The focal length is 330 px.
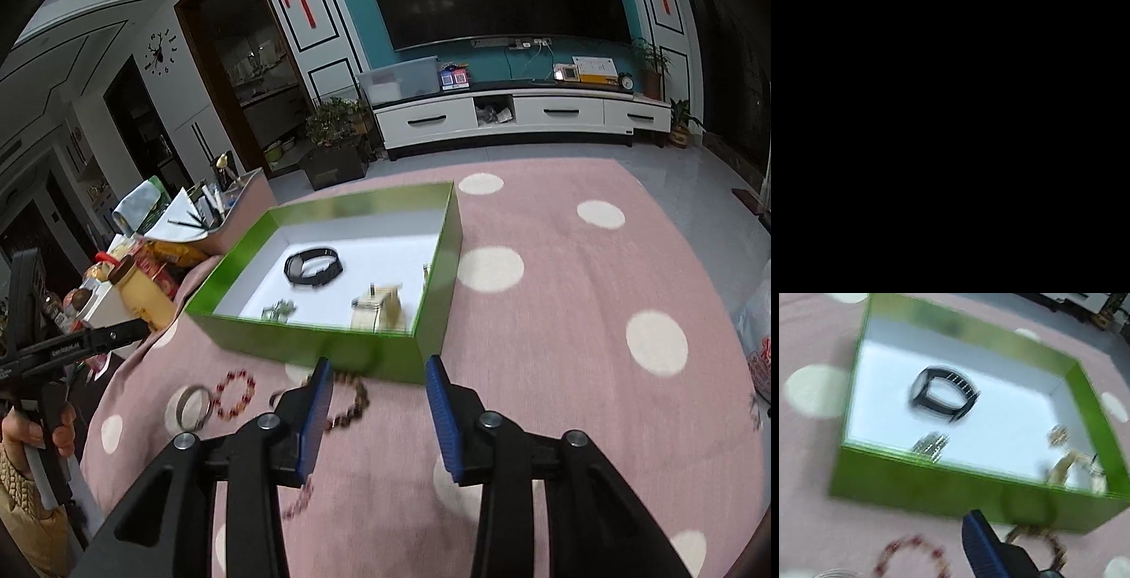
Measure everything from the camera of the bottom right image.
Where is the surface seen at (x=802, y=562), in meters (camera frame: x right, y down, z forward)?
(-0.097, 0.087, 0.188)

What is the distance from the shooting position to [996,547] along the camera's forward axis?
0.325 feet

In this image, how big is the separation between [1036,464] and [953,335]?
169 millimetres

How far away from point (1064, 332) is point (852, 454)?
81.41 inches

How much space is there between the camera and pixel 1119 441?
0.483 metres

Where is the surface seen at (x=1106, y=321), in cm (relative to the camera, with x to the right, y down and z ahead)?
(132.6, -89.8, 238.8)

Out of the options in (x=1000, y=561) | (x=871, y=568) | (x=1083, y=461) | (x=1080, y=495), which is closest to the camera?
(x=1000, y=561)

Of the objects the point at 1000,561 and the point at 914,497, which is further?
the point at 914,497

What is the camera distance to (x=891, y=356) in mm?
351

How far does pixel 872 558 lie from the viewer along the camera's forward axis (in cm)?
21.4

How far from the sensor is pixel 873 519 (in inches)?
9.15

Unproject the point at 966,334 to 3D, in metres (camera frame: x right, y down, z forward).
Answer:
(0.017, -0.113, 0.358)

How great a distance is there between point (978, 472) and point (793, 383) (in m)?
0.191

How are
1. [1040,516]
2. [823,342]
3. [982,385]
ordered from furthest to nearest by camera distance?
[982,385] > [823,342] > [1040,516]

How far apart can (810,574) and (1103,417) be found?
32.7cm

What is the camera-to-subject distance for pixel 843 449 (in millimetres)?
178

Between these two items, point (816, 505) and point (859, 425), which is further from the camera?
point (859, 425)

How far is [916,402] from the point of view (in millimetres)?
306

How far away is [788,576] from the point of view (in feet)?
0.584

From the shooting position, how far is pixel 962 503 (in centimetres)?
24.0

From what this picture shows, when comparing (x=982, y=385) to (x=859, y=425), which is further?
(x=982, y=385)

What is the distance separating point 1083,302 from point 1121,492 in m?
2.209

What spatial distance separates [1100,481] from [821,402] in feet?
0.877
